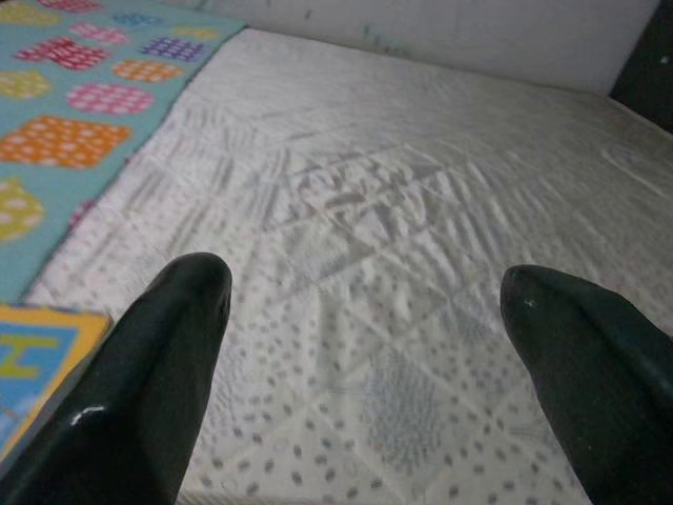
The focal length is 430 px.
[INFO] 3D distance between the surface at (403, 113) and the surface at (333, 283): 574 millimeters
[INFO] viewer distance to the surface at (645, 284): 534 millimeters
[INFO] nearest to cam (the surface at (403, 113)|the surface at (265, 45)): the surface at (403, 113)
